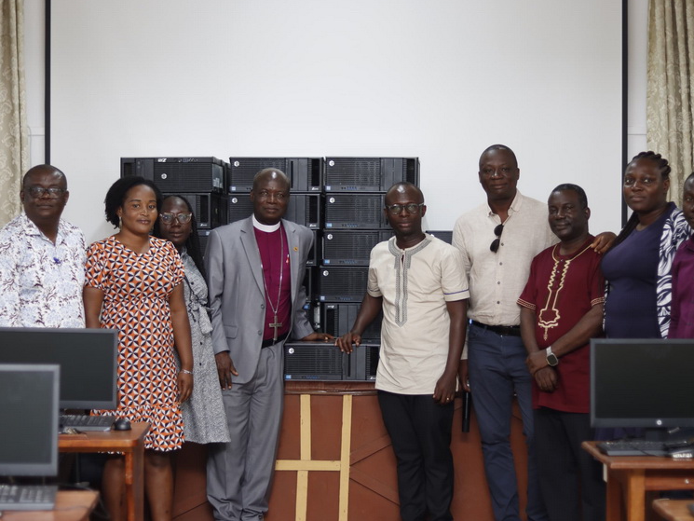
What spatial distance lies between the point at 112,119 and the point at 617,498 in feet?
11.9

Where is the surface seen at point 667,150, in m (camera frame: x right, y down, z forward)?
(1.91, -0.66, 4.41)

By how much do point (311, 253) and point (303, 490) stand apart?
1.24 m

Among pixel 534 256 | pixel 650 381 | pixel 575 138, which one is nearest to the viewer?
pixel 650 381

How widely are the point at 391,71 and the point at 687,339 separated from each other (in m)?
2.71

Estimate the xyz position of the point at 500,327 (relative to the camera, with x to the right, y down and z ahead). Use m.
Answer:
(0.71, 0.31, 3.41)

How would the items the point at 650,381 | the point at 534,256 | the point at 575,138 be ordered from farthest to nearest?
the point at 575,138 > the point at 534,256 > the point at 650,381

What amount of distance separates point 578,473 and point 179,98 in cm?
319

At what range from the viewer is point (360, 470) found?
3.69 metres

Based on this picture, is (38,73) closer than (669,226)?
No

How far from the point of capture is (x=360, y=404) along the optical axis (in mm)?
3731

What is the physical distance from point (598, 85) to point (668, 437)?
8.72 ft

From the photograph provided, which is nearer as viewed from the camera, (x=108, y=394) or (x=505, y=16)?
(x=108, y=394)

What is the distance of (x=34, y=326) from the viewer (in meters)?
2.84

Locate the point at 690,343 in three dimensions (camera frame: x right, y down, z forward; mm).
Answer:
(1169, 282, 2518)

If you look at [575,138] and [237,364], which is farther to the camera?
[575,138]

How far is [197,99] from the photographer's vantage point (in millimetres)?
4660

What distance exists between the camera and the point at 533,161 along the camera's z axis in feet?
15.1

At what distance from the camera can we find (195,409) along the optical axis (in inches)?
134

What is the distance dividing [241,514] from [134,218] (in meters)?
1.53

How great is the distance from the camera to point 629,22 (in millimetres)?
4605

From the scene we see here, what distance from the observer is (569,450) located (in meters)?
3.20

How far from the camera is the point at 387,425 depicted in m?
3.54
